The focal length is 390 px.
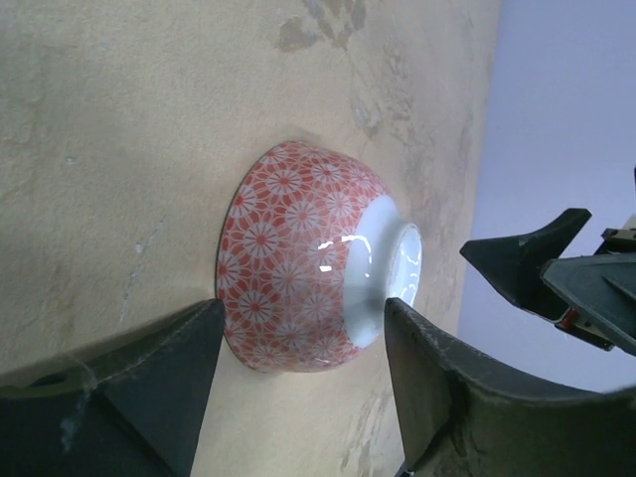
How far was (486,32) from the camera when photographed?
563mm

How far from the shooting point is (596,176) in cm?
60.9

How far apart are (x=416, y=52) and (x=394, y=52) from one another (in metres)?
0.053

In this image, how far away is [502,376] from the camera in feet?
0.250

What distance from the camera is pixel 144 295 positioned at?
0.124 meters

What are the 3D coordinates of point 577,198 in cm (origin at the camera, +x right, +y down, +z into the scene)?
(41.4, -7.1, 62.1)

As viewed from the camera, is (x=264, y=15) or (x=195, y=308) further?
(x=264, y=15)

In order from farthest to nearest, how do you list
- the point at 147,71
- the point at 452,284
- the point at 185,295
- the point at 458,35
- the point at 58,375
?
the point at 452,284 → the point at 458,35 → the point at 185,295 → the point at 147,71 → the point at 58,375

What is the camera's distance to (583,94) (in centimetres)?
62.0

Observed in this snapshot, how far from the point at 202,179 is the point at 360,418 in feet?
0.833

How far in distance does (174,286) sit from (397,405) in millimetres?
85

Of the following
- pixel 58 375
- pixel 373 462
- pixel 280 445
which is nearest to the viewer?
pixel 58 375

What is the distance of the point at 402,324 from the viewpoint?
4.59 inches

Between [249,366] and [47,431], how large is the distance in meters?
0.125

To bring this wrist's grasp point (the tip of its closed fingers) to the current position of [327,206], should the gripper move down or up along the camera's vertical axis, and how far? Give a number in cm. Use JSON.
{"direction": "up", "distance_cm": 3.9}

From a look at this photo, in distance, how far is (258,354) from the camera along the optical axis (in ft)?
0.534

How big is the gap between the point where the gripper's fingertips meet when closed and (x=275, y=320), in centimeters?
1.1

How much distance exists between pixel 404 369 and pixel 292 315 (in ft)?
0.165

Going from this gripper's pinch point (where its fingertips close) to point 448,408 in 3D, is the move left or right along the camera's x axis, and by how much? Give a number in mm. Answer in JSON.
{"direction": "right", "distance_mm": 33}

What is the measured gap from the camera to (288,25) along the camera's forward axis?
169 mm

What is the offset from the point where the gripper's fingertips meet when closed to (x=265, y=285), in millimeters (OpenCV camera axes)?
(-13, -8, -2)

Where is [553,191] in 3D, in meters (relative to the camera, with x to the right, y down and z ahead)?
(0.383, -0.084, 0.638)

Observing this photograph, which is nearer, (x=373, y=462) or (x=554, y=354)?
(x=373, y=462)

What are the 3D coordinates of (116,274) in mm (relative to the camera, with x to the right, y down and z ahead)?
(-62, 10, 115)

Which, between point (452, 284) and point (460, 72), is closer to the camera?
point (460, 72)

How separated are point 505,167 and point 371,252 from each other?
0.615 m

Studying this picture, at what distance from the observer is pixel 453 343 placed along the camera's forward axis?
0.098m
